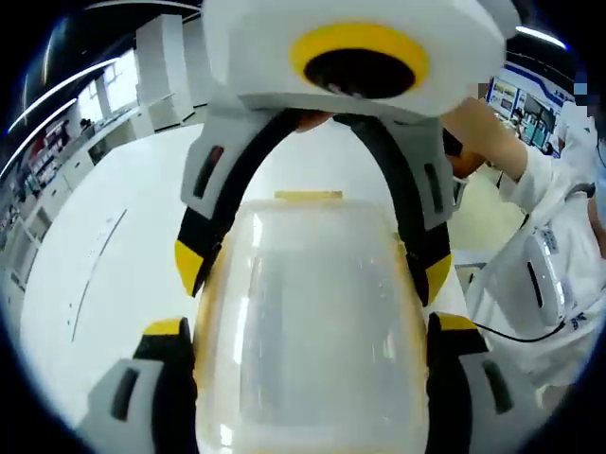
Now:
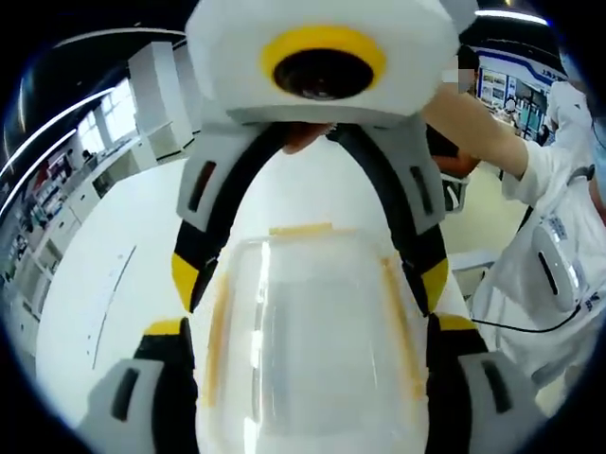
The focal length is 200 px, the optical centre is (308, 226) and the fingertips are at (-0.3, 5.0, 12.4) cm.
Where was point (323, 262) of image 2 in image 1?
[330, 232]
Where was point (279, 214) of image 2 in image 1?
[285, 181]
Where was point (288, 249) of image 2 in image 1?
[294, 215]
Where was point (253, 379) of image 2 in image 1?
[244, 360]
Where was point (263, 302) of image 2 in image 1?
[263, 272]
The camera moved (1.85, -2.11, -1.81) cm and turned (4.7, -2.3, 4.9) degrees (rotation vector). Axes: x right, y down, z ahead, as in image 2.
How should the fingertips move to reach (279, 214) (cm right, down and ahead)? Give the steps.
Match in image 1: (285, 181)
Lens distortion: small
Without the rotation = (285, 181) rotated by (-4.7, 2.3, -4.9) degrees = (290, 200)
Shift in y = 200 - 214 = -14 px
Pixels from centre = 200 - 226 = -26 px
Depth = (focal length * move down - pixels from centre * move ahead) / shift = (200 * (-2.11) - (-26) * (-1.81)) / (-14) = (-422 - 47.06) / (-14) = -469.06 / (-14) = 33.5 cm
Right of the camera = (x - centre x) * depth / focal length = (279 - 308) * 33.5 / 200 = -4.9 cm
Down from the camera = (y - centre y) * depth / focal length = (214 - 226) * 33.5 / 200 = -2.0 cm
From the fingertips = (right, down, depth) - fingertips = (-4.9, -2.0, 33.5) - (-0.3, 5.0, 12.4) = (-4.6, -7.0, 21.1) cm
Is that point where the fingertips would close? no
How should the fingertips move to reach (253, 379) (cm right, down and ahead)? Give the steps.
Match in image 1: (244, 360)
Lens distortion: too large to triangulate
Depth by eye ~ 15.1 cm
Right of the camera ~ -5.5 cm
Down from the camera ~ 15.4 cm
From the fingertips = (right, down, depth) - fingertips = (-5.5, 15.4, 15.1) - (-0.3, 5.0, 12.4) = (-5.2, 10.4, 2.7) cm
Is that point where the fingertips would close? no
